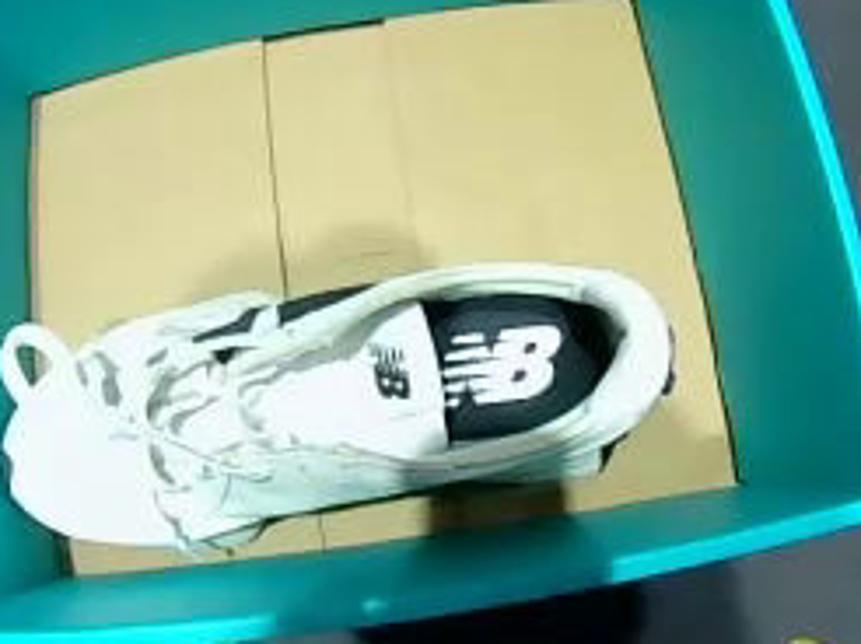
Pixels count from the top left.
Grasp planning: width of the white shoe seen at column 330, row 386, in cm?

Looks like 7.7 cm.

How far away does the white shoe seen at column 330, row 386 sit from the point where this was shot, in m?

Looks like 0.262 m.

